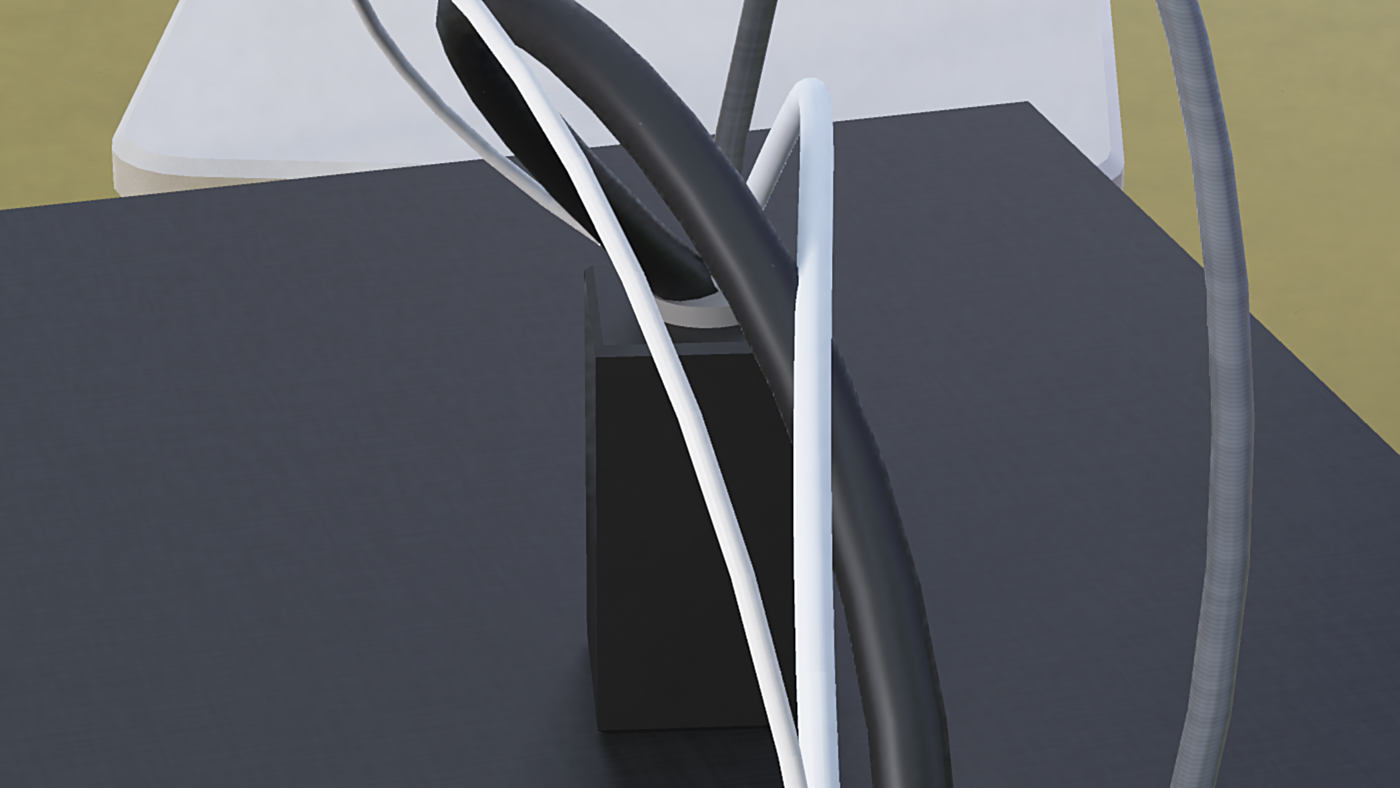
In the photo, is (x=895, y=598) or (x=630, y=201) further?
(x=630, y=201)

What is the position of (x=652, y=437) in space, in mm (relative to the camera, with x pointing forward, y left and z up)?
(1002, 11, -10)

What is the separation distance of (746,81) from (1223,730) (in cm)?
29.7

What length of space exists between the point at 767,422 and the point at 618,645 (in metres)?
0.07

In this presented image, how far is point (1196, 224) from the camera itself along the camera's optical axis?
304.5 centimetres

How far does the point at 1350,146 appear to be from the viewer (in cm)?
318.1

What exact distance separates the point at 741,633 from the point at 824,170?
0.26m

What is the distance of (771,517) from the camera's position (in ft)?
3.32

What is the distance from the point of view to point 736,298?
0.74 m

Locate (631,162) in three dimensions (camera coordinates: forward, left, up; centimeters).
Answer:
(136.7, 2.1, 7.1)

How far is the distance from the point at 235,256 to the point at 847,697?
320 mm

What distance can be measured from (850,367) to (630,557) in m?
0.22

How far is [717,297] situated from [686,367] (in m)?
0.02

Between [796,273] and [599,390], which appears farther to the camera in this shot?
[599,390]

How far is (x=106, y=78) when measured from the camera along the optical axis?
129.85 inches

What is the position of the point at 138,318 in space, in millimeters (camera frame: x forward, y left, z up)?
(1255, 159, 21)

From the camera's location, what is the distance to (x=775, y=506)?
101.2cm

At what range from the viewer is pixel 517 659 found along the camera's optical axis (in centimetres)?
106.9

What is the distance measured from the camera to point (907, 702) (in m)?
0.71

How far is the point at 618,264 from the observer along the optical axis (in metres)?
0.66

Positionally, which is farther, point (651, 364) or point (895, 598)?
point (651, 364)
